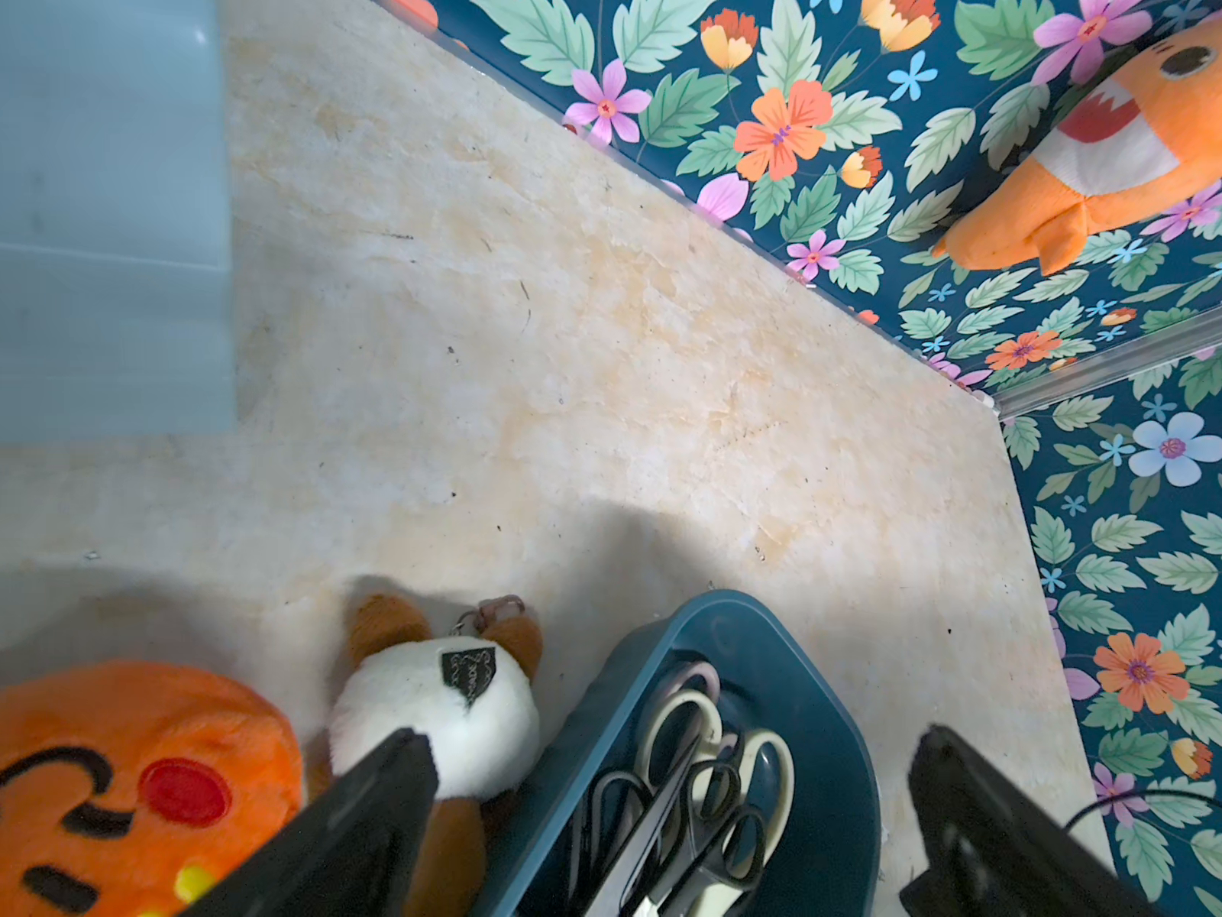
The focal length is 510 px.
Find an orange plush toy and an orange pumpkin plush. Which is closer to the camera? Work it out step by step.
Orange plush toy: at (1191, 103), depth ≈ 31.5 cm
Orange pumpkin plush: at (137, 769), depth ≈ 12.1 cm
Comparison: 12.1 < 31.5
Closer to the camera: orange pumpkin plush
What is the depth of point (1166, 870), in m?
0.60
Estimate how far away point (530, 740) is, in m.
0.20
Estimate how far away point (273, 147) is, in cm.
23.7
